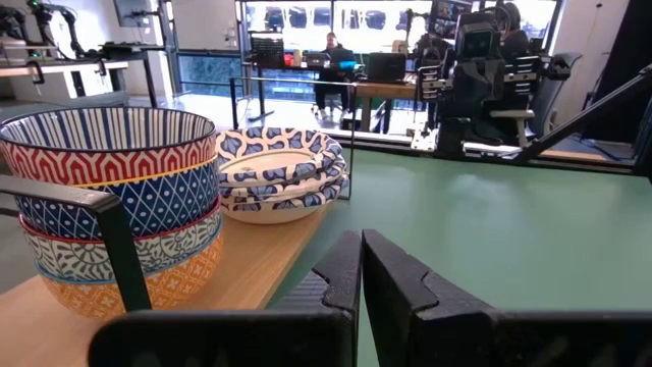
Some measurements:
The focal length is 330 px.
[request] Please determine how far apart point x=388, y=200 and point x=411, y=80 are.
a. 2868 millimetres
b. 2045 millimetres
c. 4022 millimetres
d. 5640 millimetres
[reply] b
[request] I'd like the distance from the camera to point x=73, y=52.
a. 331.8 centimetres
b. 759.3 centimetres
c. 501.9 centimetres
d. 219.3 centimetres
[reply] a
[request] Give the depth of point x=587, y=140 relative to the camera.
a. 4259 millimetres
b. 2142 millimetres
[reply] a
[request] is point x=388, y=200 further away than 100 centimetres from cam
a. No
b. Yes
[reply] a
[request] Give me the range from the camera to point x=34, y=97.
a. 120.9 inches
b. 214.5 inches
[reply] a
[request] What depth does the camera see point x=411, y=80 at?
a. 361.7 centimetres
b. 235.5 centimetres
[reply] b
